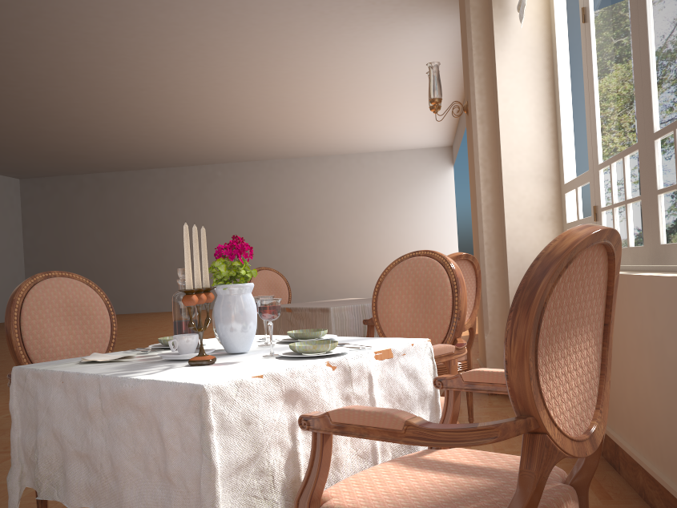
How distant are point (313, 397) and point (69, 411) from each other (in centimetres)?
58

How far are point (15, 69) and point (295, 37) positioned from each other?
161 inches

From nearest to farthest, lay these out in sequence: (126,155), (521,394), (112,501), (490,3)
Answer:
(521,394) → (112,501) → (490,3) → (126,155)

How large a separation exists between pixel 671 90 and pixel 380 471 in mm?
1744

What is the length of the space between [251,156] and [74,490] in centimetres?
1755

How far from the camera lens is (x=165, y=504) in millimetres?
1398

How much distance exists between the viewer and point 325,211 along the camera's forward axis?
63.4 ft

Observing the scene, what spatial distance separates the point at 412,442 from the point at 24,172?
20182mm

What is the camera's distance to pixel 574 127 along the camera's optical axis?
397 cm

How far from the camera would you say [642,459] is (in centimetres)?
244

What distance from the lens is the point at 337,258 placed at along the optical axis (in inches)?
758

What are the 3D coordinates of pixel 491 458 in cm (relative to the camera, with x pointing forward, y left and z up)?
(159, -34, -46)

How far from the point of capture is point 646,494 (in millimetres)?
2448

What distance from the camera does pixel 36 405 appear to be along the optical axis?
1724mm

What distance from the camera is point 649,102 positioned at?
8.74 ft

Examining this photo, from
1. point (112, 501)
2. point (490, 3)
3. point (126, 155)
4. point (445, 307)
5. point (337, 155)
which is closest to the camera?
point (112, 501)

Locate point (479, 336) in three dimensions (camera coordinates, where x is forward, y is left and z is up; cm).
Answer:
(509, -101, -59)

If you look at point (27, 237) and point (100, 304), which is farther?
point (27, 237)

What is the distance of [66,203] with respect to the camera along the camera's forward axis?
66.3 ft

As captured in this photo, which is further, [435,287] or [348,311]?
[348,311]

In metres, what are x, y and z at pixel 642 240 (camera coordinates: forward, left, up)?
(2.86, -1.23, 0.05)

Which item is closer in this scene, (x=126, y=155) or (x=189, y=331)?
(x=189, y=331)

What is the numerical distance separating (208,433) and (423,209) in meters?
17.9
